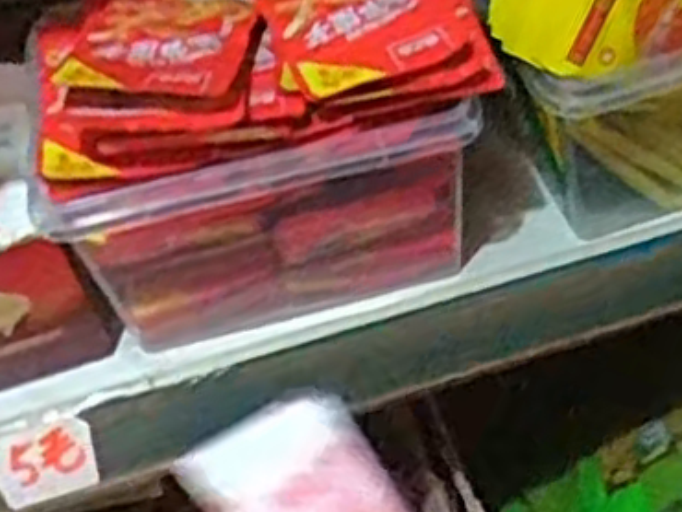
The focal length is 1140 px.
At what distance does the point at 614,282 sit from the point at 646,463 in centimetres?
17.3

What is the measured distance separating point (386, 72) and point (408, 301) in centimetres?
11.2

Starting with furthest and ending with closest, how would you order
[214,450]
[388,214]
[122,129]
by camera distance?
1. [388,214]
2. [122,129]
3. [214,450]

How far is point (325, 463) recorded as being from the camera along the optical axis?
1.241ft

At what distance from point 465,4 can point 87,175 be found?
0.175 m

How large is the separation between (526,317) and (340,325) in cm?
8.6

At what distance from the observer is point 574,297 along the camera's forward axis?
0.524 metres

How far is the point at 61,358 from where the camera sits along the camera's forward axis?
53.4 cm

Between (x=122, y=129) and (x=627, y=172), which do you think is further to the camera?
(x=627, y=172)

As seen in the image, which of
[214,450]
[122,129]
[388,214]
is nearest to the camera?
[214,450]

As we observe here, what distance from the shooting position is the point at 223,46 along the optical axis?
0.486 m

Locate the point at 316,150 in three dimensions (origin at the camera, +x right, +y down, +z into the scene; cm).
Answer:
(-0.9, -4.2, 46.3)

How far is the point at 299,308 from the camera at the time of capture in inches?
21.13

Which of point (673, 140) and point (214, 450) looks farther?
point (673, 140)

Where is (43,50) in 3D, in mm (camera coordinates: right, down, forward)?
(-132, -92, 541)

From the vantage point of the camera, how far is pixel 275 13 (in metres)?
0.506

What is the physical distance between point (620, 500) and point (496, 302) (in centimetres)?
19.7

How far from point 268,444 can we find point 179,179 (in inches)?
5.27

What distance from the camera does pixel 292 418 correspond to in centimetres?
37.8

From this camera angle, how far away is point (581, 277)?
1.704 ft

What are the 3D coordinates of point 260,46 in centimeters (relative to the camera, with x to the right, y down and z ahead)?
(-3.3, -9.0, 50.5)

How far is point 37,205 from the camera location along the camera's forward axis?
0.468 metres

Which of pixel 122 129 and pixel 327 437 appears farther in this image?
pixel 122 129
